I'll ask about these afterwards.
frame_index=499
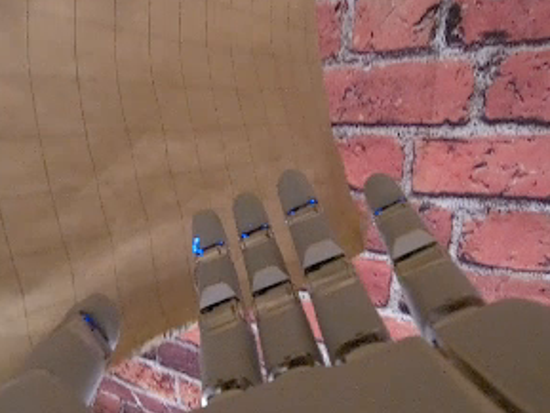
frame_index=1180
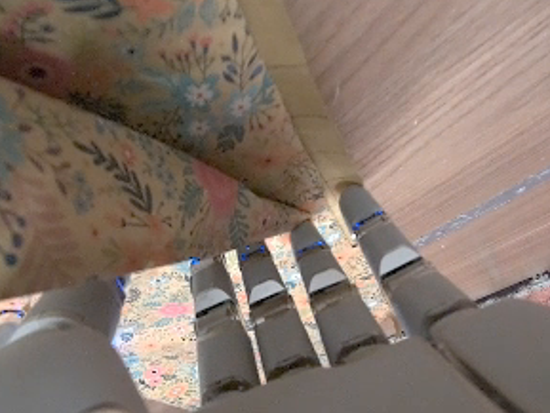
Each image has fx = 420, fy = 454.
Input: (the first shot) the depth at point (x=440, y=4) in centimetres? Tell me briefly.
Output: Estimated at 46.4 centimeters.
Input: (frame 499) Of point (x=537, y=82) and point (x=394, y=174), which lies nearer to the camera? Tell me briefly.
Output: It's point (x=537, y=82).
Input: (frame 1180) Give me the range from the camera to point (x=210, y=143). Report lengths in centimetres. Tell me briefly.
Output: That's 11.8 centimeters.
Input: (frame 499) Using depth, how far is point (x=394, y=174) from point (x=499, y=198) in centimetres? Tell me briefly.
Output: Roughly 10.6 centimeters in a straight line.
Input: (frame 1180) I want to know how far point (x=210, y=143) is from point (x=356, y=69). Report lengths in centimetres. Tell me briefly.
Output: Approximately 4.2 centimeters.
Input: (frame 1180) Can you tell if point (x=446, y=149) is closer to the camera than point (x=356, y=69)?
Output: nope
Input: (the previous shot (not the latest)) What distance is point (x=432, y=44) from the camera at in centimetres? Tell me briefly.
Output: 47.3 centimeters from the camera.
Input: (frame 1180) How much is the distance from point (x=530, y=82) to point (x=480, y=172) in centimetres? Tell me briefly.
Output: roughly 4.1 centimeters
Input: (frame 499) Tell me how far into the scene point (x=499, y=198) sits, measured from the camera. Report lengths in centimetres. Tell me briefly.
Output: Depth: 46.7 centimeters.
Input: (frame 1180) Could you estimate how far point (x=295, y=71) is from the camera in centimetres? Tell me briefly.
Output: Looks like 11.2 centimeters.
